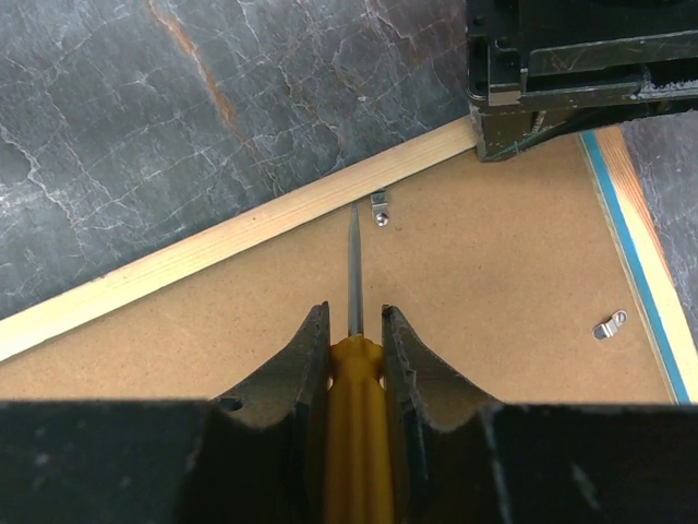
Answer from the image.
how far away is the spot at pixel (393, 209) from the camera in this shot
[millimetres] 225mm.
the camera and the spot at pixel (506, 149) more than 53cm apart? no
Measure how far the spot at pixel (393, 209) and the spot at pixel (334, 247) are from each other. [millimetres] It comes to 33mm.
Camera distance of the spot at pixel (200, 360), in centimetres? 21.5cm or so.
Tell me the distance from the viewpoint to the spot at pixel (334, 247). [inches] Maybe 8.7in.
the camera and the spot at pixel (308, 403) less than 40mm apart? no
